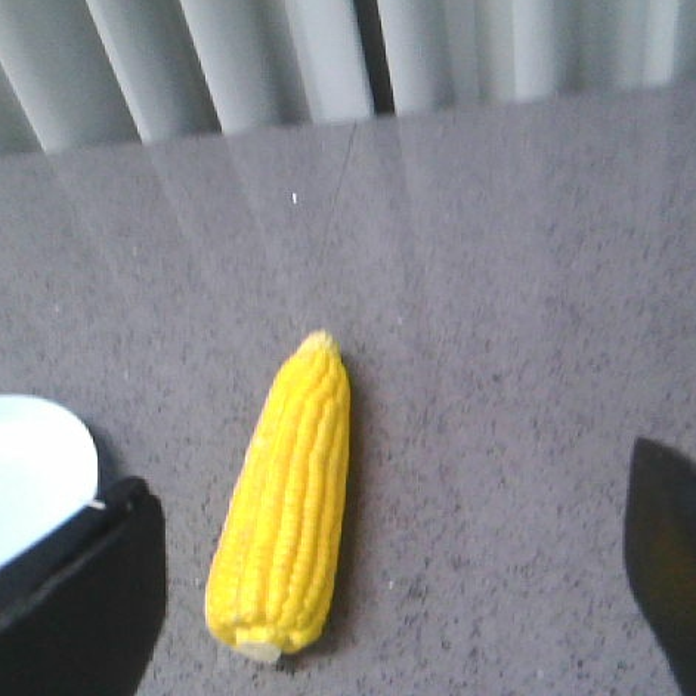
Question: Does the corn fit in 0.025 m of space side to side?
Answer: no

Question: Checking: how far is the corn from my camera right now (m)? No need to be exact.
Answer: 0.28

